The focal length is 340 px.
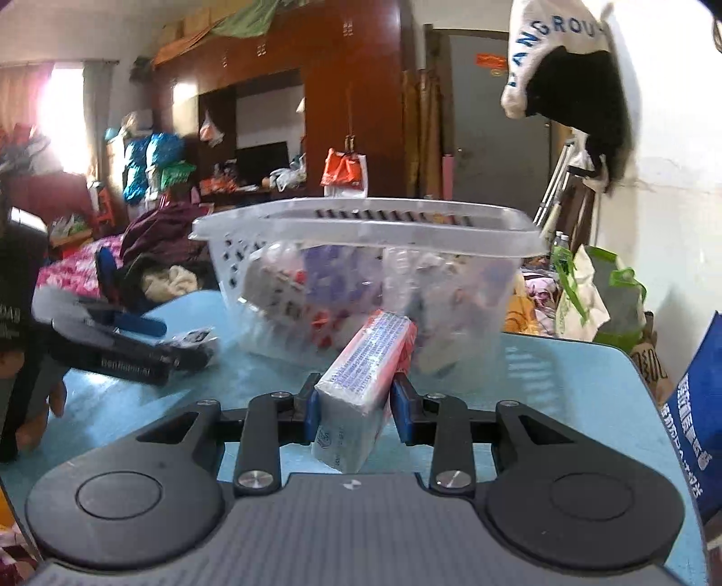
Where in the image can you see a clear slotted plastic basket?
(361, 225)

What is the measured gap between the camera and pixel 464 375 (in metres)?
0.240

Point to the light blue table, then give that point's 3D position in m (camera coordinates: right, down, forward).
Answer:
(568, 387), at (0.177, 0.073, 0.234)

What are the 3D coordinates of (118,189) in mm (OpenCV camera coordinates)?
(-2489, -1165, 2731)

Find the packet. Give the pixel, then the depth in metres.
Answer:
(196, 337), 0.264 metres

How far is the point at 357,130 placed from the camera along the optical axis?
2.217m

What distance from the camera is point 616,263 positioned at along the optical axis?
2.120 feet

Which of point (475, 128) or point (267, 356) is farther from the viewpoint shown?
point (475, 128)

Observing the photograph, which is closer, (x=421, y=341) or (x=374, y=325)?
(x=374, y=325)

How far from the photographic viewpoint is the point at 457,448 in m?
0.070

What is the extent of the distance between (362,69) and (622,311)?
230.6cm

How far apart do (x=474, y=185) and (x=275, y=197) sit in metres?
1.604

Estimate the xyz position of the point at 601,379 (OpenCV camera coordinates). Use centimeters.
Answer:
(22.0, 7.1, 23.7)

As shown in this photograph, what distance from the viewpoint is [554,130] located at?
202.2 centimetres

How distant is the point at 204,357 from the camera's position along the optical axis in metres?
0.253

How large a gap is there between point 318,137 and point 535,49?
185.5 centimetres

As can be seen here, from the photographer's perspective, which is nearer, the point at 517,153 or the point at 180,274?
the point at 180,274

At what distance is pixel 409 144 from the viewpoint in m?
2.231

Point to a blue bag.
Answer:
[695,414]

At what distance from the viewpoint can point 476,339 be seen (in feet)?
0.732

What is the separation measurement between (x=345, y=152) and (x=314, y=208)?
213.8cm
